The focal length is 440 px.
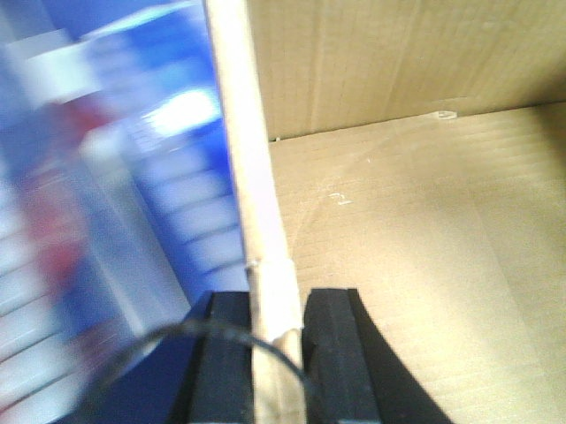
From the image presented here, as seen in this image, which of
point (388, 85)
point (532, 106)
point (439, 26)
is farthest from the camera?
point (532, 106)

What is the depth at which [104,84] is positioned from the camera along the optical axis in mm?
443

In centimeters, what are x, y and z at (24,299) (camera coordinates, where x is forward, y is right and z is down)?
(35.4, -19.9, 8.4)

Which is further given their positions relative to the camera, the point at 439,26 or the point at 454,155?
the point at 454,155

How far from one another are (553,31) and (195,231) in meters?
0.292

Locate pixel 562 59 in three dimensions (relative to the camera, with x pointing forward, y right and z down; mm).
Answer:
(305, 201, -93)

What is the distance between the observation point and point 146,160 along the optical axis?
0.410m

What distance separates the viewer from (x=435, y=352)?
0.931ft

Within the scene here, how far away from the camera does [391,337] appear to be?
28.8 centimetres

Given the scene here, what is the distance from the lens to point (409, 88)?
31.7 cm

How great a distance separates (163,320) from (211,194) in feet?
0.366

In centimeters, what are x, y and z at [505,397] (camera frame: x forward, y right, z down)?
(26.8, 14.1, 12.4)

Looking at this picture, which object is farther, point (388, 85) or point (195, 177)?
point (195, 177)

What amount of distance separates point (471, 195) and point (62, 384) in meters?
0.333

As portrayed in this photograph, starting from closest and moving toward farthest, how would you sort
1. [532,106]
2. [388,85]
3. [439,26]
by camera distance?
[439,26]
[388,85]
[532,106]

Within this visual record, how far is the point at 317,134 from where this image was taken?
1.136 ft

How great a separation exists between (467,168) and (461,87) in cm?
6.1

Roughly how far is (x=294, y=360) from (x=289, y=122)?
0.250m

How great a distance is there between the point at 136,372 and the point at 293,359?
31 millimetres

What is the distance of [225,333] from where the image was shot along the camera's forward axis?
0.306 ft

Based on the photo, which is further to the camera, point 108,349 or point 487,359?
point 108,349

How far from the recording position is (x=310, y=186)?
1.077 ft

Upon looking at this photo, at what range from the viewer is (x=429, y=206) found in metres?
0.315
